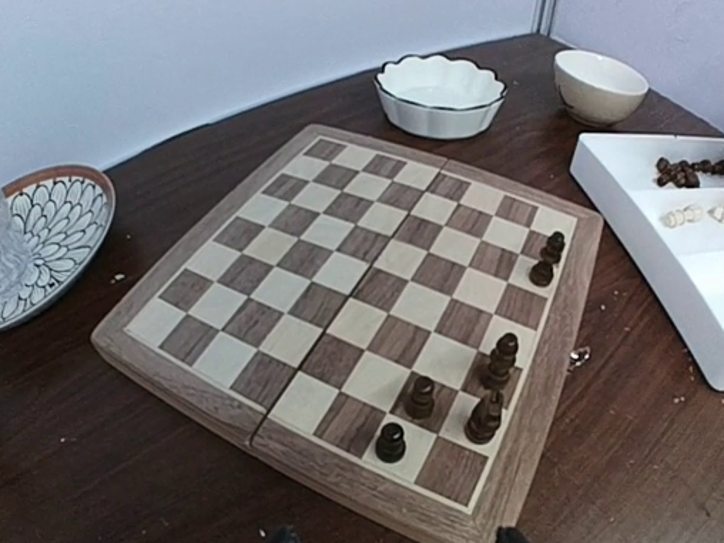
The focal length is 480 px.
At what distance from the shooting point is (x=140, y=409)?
0.281 metres

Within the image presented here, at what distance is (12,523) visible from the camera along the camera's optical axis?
222 mm

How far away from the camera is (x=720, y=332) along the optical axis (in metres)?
0.262

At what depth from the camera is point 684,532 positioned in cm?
21.1

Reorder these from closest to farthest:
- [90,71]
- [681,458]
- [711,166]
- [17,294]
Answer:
[681,458]
[17,294]
[90,71]
[711,166]

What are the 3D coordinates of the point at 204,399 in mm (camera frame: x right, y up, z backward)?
(-91, -72, -259)

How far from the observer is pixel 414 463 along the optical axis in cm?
23.2

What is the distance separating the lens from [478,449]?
23.6 cm

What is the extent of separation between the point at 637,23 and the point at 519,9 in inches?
8.10

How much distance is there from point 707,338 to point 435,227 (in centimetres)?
21.8

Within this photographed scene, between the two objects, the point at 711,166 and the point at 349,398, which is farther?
the point at 711,166

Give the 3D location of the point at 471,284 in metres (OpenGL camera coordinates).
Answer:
(0.072, -0.008, -0.313)

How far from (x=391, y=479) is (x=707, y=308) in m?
0.245

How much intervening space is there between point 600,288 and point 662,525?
7.31 inches

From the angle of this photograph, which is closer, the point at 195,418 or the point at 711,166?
the point at 195,418

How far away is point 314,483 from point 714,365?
27.9 centimetres

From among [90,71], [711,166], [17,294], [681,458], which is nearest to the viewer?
[681,458]

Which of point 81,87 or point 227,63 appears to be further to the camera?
point 227,63

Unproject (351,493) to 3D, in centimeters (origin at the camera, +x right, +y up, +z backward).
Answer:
(-0.6, -11.0, -22.2)

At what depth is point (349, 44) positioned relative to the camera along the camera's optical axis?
0.594 meters

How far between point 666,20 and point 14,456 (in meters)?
0.943

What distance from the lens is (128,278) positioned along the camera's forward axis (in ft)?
1.175

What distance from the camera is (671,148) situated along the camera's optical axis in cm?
43.7
